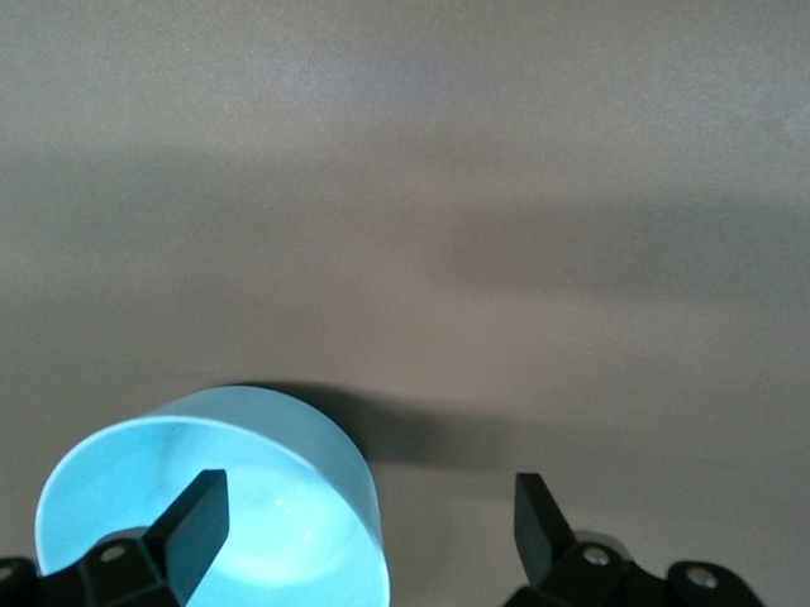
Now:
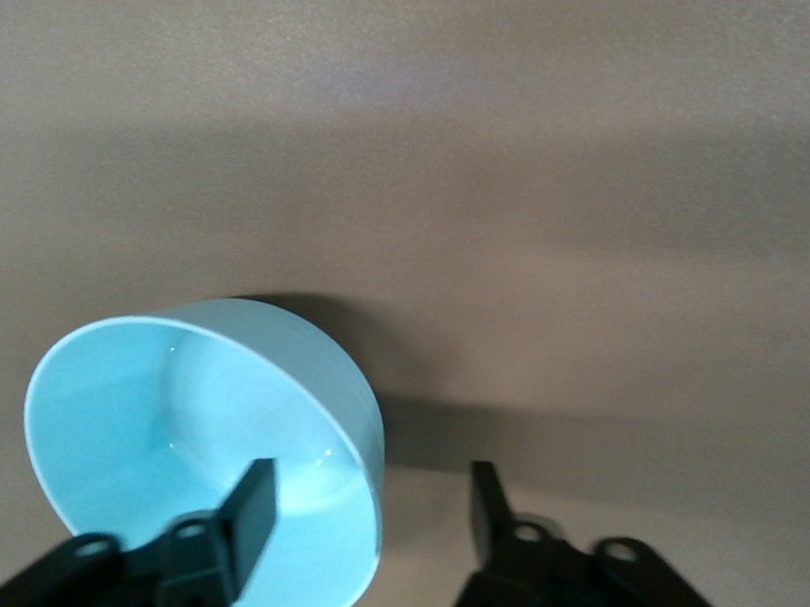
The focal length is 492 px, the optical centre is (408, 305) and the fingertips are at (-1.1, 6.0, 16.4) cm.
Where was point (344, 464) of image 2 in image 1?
[341, 526]
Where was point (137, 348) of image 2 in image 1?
[134, 449]
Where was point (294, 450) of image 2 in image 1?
[291, 521]
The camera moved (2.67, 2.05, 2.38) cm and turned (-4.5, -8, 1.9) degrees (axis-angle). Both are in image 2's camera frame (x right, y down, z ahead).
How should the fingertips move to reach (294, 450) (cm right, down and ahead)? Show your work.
In image 1: (291, 521)
Lens distortion: small
Without the rotation = (291, 521) rotated by (4.5, 8, -1.9) degrees = (370, 475)
Parallax in x = 370 - 294 = 76 px
Pixels from centre = 370 - 408 = -38 px
Depth = (focal length * move right - pixels from centre * move ahead) / parallax = (492 * 2.67 - (-38) * 2.38) / 76 = (1313.64 - (-90.44)) / 76 = 1404.08 / 76 = 18.5 cm
Right of the camera = (x - centre x) * depth / focal length = (294 - 408) * 18.5 / 492 = -4.3 cm
Down from the camera = (y - centre y) * depth / focal length = (450 - 305) * 18.5 / 492 = 5.5 cm
Offset = (right, down, depth) - fingertips = (-4.3, 5.5, 18.5) - (-1.1, 6.0, 16.4) = (-3.2, -0.5, 2.1) cm
Would the fingertips close on that exact spot? no
